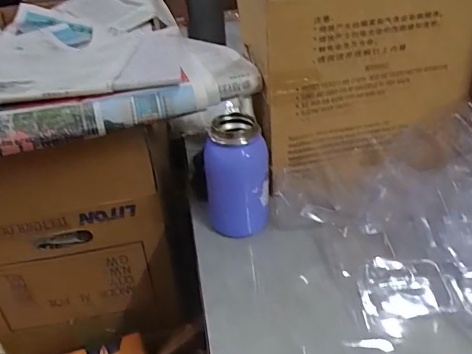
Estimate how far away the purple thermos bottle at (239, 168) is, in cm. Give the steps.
Opposite edges: (233, 112), (240, 237)
Physical size ≈ 14.9 cm
Apparent size = √((240 − 233)² + (237 − 112)²) = 125 px
Focal length ≈ 460 px
Distance = focal length × physical size ÷ apparent size = 460 × 14.9 ÷ 125 = 54.8 cm
